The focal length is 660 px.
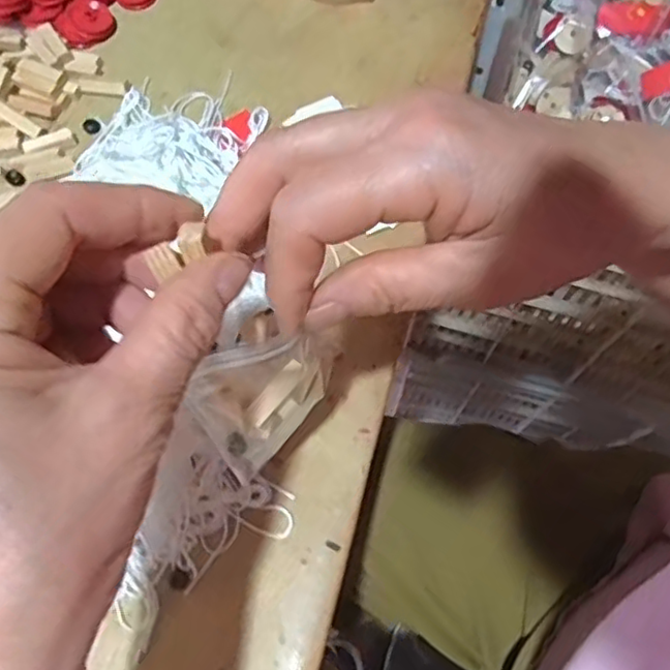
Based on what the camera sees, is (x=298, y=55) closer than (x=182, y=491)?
No

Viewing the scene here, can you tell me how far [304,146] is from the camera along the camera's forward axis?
7.82 inches

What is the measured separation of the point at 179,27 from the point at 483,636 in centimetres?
47.4

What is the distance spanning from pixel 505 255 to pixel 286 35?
1.078 ft

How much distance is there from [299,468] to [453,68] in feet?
0.89

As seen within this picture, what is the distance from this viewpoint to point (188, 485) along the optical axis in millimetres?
329

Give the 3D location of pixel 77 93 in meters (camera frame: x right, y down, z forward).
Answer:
(-0.166, -0.156, 0.432)

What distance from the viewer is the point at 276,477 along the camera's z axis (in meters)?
0.34

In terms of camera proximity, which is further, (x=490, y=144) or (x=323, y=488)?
(x=323, y=488)

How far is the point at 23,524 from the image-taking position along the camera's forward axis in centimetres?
14.4

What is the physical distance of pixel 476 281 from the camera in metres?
0.20

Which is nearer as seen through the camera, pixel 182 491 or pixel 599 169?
pixel 599 169

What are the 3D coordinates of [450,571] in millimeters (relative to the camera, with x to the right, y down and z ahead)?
(78, 159, 439)

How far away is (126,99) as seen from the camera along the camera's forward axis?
429mm

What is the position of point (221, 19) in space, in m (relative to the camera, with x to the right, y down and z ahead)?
(-0.078, -0.218, 0.459)

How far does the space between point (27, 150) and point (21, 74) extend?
0.05m

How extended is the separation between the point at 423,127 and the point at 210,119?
0.28 meters

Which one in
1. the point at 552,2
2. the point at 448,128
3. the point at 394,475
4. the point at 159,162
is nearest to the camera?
the point at 448,128

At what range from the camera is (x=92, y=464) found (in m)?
0.15

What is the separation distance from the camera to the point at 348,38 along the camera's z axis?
444mm

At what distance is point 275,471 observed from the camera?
0.34 metres

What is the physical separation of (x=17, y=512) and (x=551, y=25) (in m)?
0.65

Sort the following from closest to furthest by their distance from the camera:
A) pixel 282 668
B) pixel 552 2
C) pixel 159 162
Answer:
1. pixel 282 668
2. pixel 159 162
3. pixel 552 2
